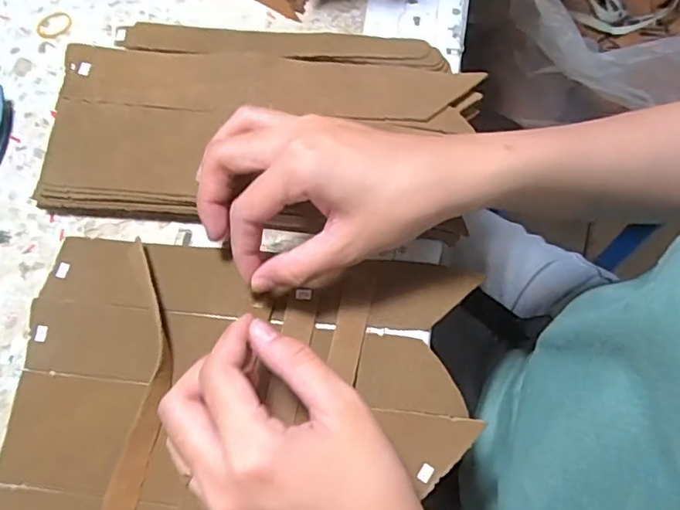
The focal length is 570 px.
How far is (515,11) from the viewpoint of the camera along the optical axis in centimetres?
55.9

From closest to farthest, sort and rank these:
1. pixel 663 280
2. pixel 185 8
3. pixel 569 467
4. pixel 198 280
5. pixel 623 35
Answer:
1. pixel 663 280
2. pixel 569 467
3. pixel 198 280
4. pixel 185 8
5. pixel 623 35

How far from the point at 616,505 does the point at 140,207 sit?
274mm

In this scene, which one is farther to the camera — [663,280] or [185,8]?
[185,8]

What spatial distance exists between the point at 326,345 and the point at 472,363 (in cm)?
22.4

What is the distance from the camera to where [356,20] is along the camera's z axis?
37.7 centimetres

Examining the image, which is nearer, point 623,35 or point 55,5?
point 55,5

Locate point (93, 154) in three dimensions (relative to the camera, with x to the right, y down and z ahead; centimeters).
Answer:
(-13.8, -5.6, 31.8)

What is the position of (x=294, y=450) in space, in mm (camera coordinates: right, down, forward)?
(-17, 73, 212)

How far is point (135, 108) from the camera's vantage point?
0.331 metres

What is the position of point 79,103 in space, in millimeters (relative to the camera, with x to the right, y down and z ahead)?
(-152, -88, 331)

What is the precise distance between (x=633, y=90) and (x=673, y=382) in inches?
15.41

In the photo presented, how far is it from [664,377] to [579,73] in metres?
0.381

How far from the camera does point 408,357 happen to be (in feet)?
0.991

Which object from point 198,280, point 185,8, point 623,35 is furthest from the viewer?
point 623,35

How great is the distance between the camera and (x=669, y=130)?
0.315 meters

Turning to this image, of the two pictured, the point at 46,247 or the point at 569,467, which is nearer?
the point at 569,467

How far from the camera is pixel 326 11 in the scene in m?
0.378

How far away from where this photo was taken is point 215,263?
0.319 metres

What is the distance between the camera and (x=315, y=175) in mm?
249

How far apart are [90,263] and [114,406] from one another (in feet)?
0.268

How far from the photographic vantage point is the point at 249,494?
0.206 metres

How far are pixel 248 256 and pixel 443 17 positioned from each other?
0.216 meters
